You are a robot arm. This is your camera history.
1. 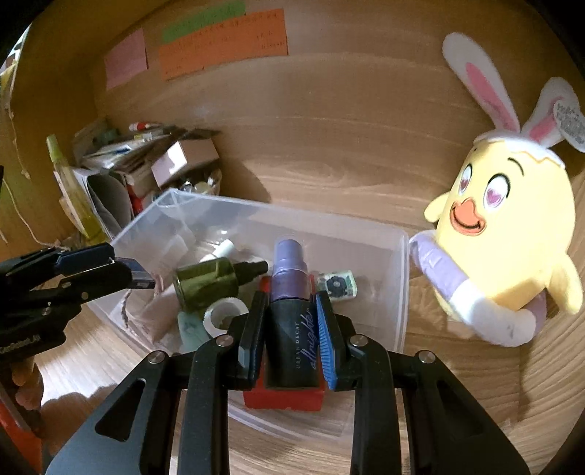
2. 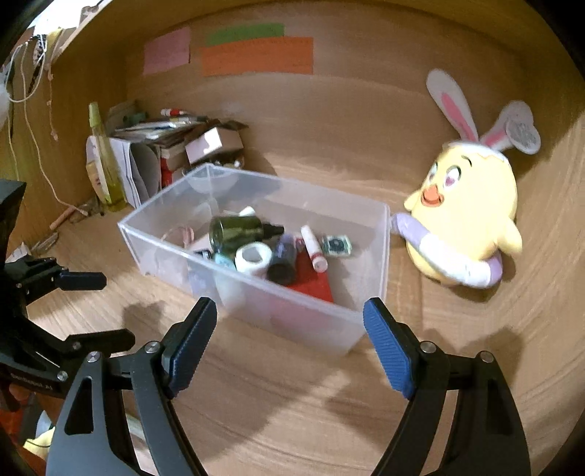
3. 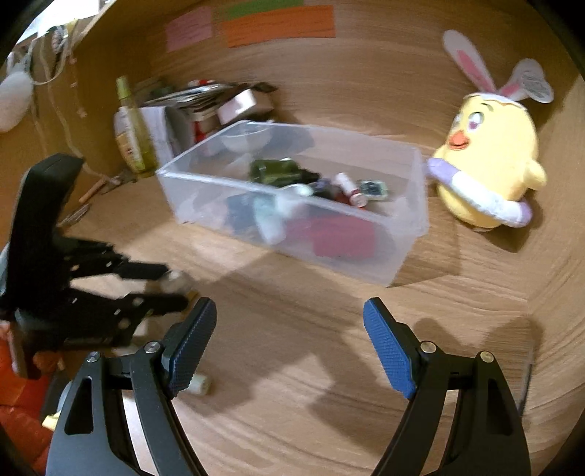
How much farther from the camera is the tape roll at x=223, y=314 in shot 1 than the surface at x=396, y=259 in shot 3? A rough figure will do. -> 1 inch.
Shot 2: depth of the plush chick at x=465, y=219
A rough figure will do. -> 7 inches.
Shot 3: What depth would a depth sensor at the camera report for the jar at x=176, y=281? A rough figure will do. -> 7 inches.
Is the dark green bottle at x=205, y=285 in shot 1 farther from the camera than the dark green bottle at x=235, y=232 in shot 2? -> No.
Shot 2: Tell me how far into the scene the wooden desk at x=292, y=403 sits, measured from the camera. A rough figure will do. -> 6 inches.
